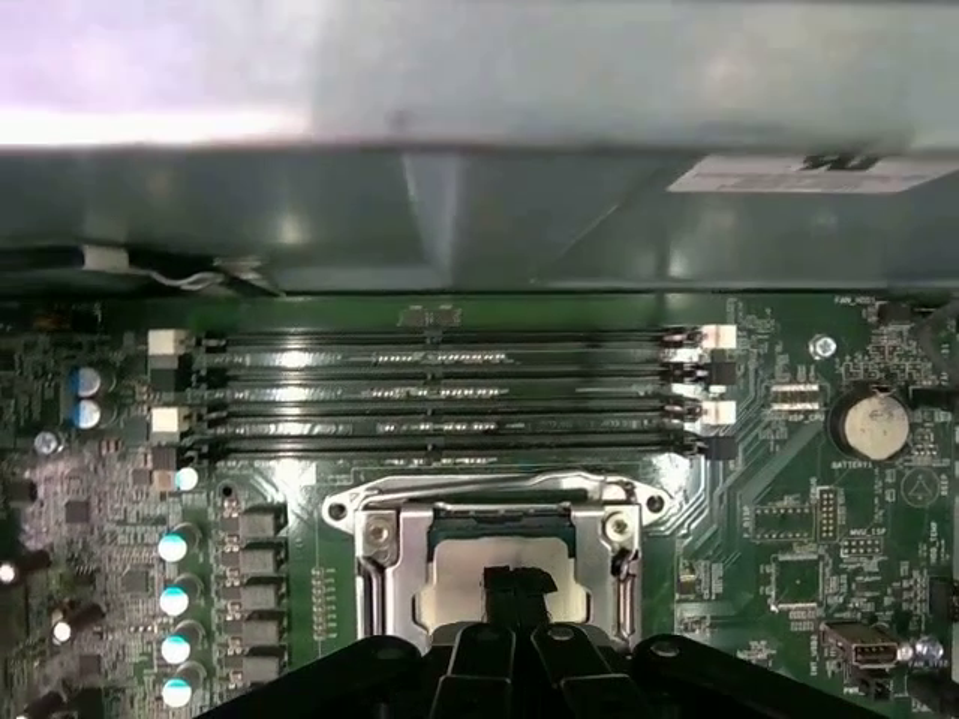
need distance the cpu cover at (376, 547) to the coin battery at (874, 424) 15.1 centimeters
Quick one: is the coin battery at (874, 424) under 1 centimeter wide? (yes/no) no
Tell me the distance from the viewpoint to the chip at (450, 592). 16.9 centimeters
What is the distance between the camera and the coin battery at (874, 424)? 17.5 centimeters
